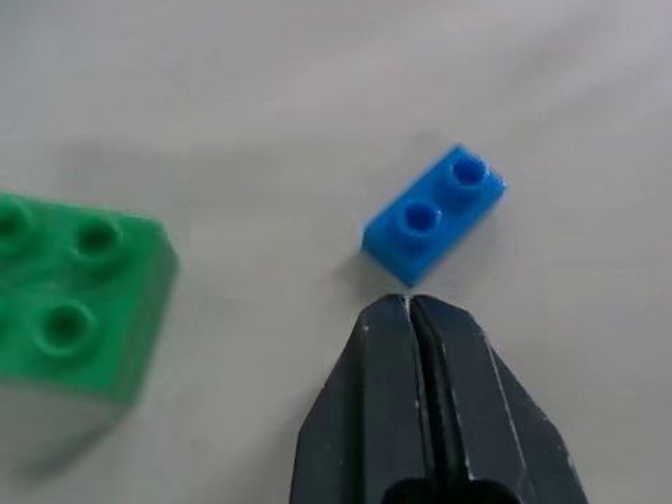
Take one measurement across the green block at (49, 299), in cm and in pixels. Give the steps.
Actual span ≈ 3.2 cm
Endpoints: (31, 378), (72, 207)
Span in pixels = sqrt((72 - 31)^2 + (378 - 207)^2) = 176 px
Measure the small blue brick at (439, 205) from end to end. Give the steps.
Actual span ≈ 3.3 cm
Endpoints: (382, 263), (484, 161)
Span in pixels = sqrt((484 - 382)^2 + (263 - 161)^2) = 144 px
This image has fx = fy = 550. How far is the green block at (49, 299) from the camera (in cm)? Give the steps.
Depth = focal length * actual span / span in pixels = 550 * 3.2 / 176 = 10.0 cm
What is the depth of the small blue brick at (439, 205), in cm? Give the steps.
Depth = focal length * actual span / span in pixels = 550 * 3.3 / 144 = 12.6 cm
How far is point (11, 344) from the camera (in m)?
0.09
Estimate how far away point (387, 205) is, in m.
0.12
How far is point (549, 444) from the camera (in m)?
0.06
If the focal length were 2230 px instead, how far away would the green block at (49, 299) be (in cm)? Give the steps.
Depth = focal length * actual span / span in pixels = 2230 * 3.2 / 176 = 40.5 cm
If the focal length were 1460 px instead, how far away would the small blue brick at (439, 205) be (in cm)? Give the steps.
Depth = focal length * actual span / span in pixels = 1460 * 3.3 / 144 = 33.5 cm
